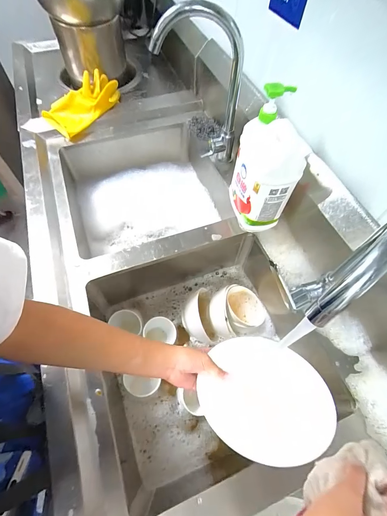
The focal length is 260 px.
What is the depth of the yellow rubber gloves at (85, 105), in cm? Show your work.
Endpoints: (59, 133), (116, 79)
Real span ≈ 23.2 cm
Span in pixels = √((116 - 59)² + (133 - 79)²) = 79 px
Distance from the camera = focal length × real span / span in pixels = 260 × 23.2 / 79 = 76.4 cm
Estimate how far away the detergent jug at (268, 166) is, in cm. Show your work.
Endpoints: (287, 85), (255, 232)
Real span ≈ 29.8 cm
Span in pixels = √((287 - 255)² + (232 - 85)²) = 150 px
Distance from the camera = focal length × real span / span in pixels = 260 × 29.8 / 150 = 51.7 cm
